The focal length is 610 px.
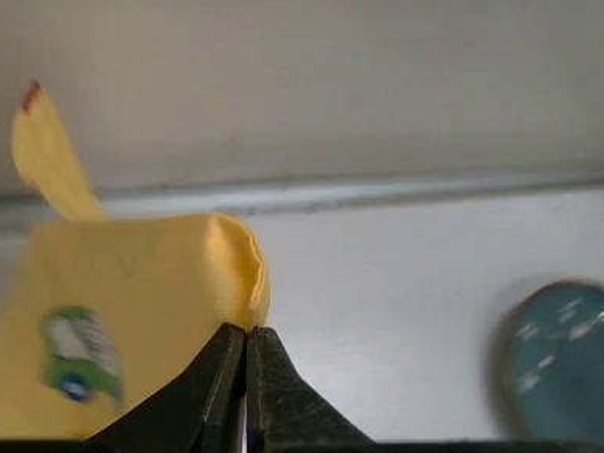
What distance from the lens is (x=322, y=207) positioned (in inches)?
23.50

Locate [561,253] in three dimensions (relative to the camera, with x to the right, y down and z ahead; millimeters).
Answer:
(276, 30, 662)

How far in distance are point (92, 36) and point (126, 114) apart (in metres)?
0.085

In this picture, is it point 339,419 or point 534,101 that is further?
point 534,101

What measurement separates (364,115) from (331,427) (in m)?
0.481

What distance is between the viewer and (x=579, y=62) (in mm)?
557

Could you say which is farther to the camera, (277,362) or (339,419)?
(277,362)

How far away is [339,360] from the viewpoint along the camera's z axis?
1.740ft

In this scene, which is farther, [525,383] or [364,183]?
[364,183]

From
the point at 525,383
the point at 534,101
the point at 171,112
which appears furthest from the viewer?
the point at 534,101

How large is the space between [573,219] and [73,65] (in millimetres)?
545

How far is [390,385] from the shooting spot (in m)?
0.535

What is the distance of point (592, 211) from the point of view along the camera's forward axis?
704 millimetres

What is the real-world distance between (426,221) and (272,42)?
0.274 metres

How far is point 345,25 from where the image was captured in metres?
0.432

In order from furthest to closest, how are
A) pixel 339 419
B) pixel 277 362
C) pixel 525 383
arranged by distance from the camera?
pixel 525 383
pixel 277 362
pixel 339 419

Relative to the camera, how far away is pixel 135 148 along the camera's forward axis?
49.9 cm

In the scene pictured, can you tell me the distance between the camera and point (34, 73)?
1.295 ft

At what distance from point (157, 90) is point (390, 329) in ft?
0.959

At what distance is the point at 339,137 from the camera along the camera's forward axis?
57.0 centimetres

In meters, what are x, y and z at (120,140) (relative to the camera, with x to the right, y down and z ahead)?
(-0.146, -0.069, 0.485)

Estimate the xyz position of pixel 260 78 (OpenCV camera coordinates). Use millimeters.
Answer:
(-32, -110, 461)
